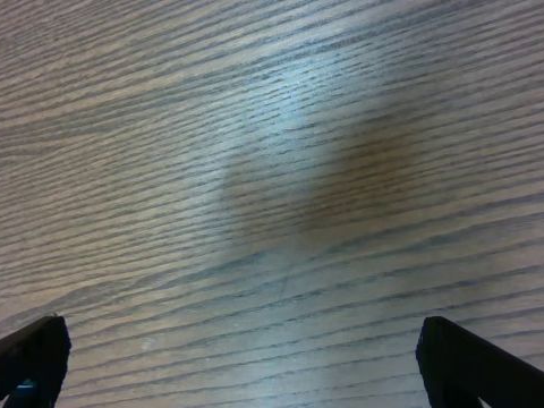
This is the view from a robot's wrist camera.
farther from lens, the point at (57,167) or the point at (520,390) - the point at (57,167)
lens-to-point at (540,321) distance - 17.2 centimetres
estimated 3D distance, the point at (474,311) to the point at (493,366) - 11.7 centimetres
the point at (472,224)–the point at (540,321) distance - 5.3 centimetres
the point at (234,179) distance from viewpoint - 17.9 centimetres
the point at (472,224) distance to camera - 16.7 centimetres
